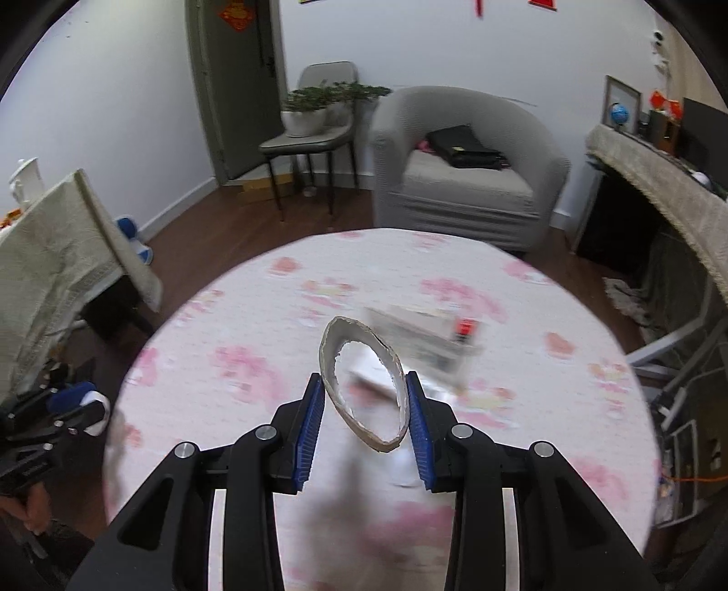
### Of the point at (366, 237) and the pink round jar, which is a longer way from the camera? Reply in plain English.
I'd need a view that shows the pink round jar, and this one doesn't.

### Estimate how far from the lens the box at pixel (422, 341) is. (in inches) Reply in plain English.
The box at pixel (422, 341) lies at roughly 6.6 inches from the camera.

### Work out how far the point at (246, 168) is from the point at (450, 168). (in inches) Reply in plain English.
A string stretched from the point at (246, 168) to the point at (450, 168) would measure 79.0 inches.

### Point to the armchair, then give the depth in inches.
(463, 167), 36.3 inches

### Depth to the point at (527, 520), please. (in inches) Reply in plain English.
Measured from the camera, the point at (527, 520) is 1.9 inches away.

